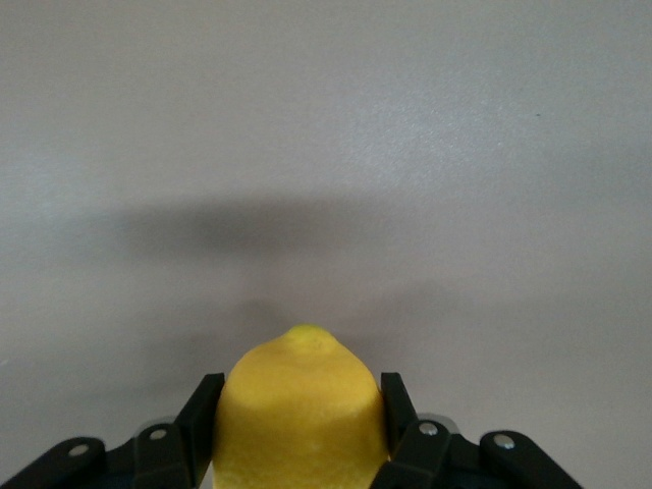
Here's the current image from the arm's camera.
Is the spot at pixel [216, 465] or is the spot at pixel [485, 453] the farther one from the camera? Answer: The spot at pixel [216, 465].
